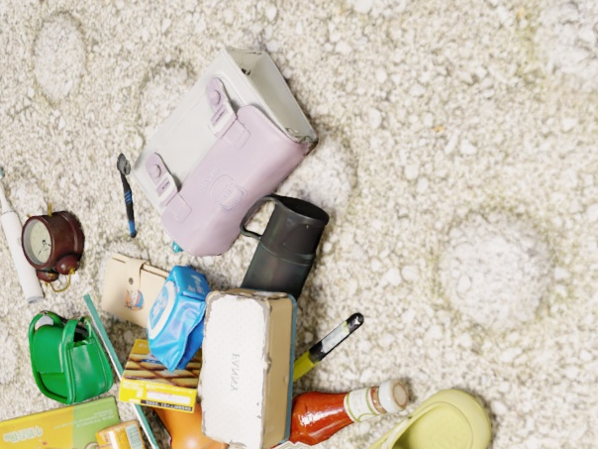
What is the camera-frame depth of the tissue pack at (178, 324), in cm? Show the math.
Edge pixels: (185, 265), (168, 370)
Physical size across the line of sight ≈ 12.5 cm
Apparent size = sqrt((185 - 168)^2 + (370 - 265)^2) = 106 px
Focal length ≈ 910 px
Distance from the camera = focal length * physical size / apparent size = 910 * 12.5 / 106 = 107.3 cm
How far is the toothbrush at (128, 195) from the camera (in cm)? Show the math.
Edge pixels: (120, 154), (135, 235)
Physical size across the line of sight ≈ 10.1 cm
Apparent size = sqrt((135 - 120)^2 + (235 - 154)^2) = 82 px
Distance from the camera = focal length * physical size / apparent size = 910 * 10.1 / 82 = 112.1 cm
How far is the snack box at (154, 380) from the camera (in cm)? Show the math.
Edge pixels: (124, 367), (199, 380)
Physical size across the line of sight ≈ 9.0 cm
Apparent size = sqrt((199 - 124)^2 + (380 - 367)^2) = 76 px
Distance from the camera = focal length * physical size / apparent size = 910 * 9.0 / 76 = 107.8 cm
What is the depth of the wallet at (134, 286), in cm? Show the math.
Edge pixels: (141, 259), (117, 318)
Physical size across the line of sight ≈ 8.4 cm
Apparent size = sqrt((141 - 117)^2 + (318 - 259)^2) = 64 px
Distance from the camera = focal length * physical size / apparent size = 910 * 8.4 / 64 = 119.4 cm
